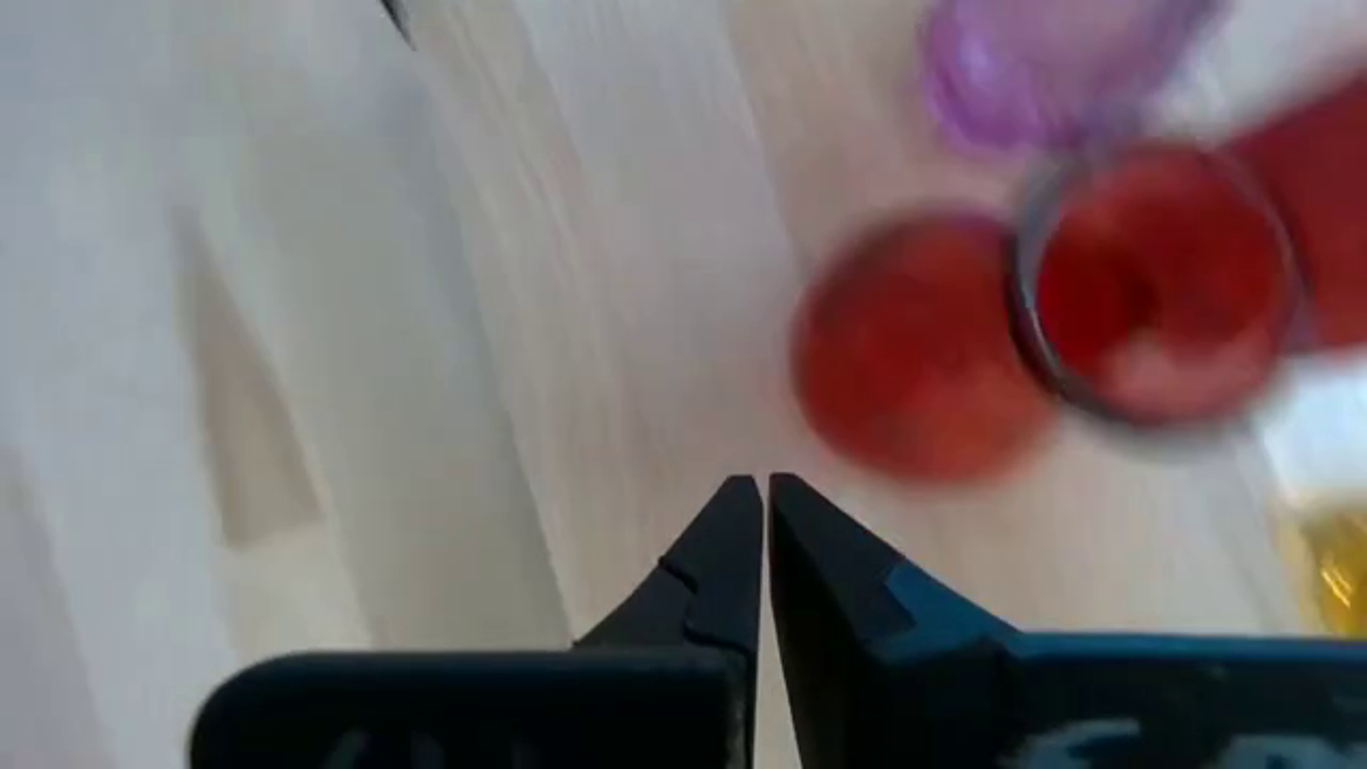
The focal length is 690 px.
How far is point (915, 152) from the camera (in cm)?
19.8
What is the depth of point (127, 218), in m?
0.224
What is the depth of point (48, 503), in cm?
21.7
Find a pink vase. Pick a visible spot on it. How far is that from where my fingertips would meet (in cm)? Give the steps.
Where the fingertips would meet: pixel (764, 503), depth ≈ 10.9 cm
Pink vase: pixel (1047, 67), depth ≈ 15.2 cm
Forward = object depth − fingertip depth = 15.2 − 10.9 = 4.3 cm
Right of the fingertips ≈ 6.7 cm
Down from the fingertips ≈ -8.9 cm
Distance = √(forward² + right² + down²) = √(4.3² + 6.7² + (-8.9)²) = 11.9 cm
